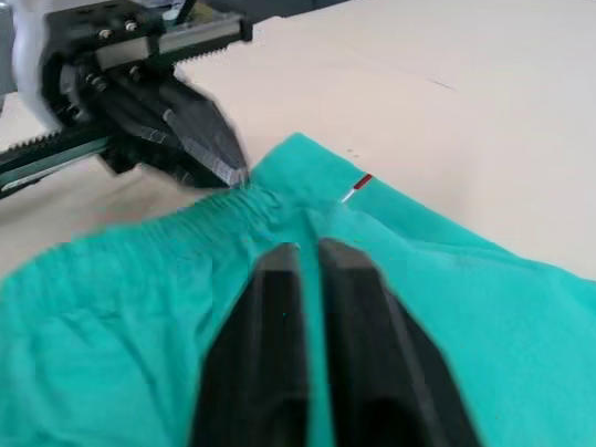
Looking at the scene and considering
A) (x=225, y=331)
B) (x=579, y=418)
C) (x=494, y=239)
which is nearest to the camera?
(x=225, y=331)

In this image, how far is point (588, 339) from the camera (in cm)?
14.8

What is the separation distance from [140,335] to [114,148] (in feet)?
0.257

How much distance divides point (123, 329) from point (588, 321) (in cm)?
16.1

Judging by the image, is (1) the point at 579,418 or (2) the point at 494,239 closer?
(1) the point at 579,418

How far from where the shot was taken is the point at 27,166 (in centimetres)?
16.3

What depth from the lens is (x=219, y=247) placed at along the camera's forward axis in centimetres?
17.6

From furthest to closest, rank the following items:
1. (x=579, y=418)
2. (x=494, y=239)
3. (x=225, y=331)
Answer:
1. (x=494, y=239)
2. (x=579, y=418)
3. (x=225, y=331)

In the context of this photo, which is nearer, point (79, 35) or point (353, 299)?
point (353, 299)

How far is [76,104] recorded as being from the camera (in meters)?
0.174

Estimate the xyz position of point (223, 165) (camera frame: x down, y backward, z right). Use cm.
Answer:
(-2.0, -15.1, -2.6)

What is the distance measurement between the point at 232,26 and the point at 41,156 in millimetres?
94

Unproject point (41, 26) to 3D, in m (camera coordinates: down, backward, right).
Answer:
(-0.076, -0.163, -0.099)

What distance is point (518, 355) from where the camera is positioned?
0.145 m

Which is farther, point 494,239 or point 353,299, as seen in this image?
point 494,239

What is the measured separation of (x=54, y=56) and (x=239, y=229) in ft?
0.323

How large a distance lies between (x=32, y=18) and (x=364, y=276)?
0.560 feet

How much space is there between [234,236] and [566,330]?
4.95 inches

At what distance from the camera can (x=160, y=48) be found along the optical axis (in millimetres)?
172

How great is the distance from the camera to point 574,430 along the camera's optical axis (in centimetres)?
12.8

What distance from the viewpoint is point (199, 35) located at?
17.6cm

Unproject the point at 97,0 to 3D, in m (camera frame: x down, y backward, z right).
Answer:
(-0.091, -0.172, -0.081)

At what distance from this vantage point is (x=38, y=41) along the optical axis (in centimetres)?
16.4
